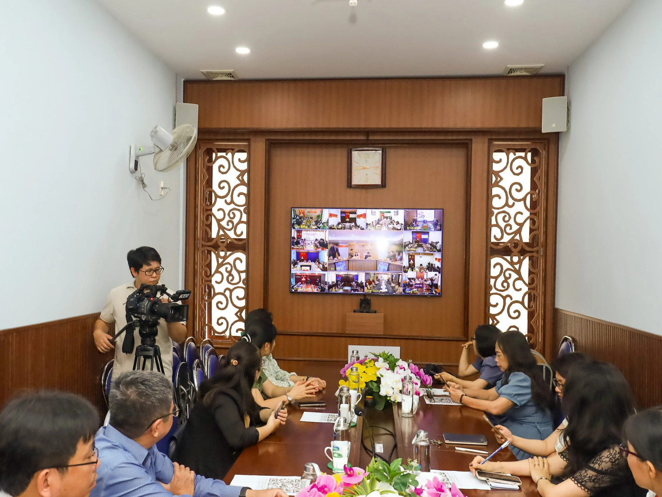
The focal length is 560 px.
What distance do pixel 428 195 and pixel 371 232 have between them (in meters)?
0.71

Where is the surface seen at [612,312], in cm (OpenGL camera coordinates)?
(211, -48, -428)

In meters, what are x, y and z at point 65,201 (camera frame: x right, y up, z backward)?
(-1.78, 0.31, -3.73)

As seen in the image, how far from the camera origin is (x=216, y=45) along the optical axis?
495cm

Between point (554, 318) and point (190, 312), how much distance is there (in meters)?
3.72

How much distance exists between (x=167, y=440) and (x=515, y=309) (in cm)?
393

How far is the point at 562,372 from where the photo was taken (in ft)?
9.46

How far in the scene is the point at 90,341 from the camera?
4.10 m

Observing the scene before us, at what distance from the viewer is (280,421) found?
9.03ft

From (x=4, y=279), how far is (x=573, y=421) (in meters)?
2.99

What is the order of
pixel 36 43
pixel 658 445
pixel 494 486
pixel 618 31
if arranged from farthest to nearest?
pixel 618 31 → pixel 36 43 → pixel 494 486 → pixel 658 445

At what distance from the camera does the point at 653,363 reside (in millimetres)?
3602

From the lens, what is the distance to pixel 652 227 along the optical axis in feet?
12.1

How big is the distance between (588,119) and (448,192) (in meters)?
1.49

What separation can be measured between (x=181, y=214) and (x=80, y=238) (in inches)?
77.7

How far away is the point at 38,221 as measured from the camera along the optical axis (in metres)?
3.43

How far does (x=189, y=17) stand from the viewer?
14.4ft

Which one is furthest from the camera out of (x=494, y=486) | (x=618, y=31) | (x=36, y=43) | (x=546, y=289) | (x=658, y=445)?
(x=546, y=289)

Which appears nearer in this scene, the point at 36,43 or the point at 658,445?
the point at 658,445

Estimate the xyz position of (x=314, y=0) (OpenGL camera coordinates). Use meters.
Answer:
(-0.12, 1.77, -4.09)

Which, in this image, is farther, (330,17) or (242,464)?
(330,17)

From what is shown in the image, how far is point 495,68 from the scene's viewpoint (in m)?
5.42

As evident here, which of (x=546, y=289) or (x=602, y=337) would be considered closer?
(x=602, y=337)
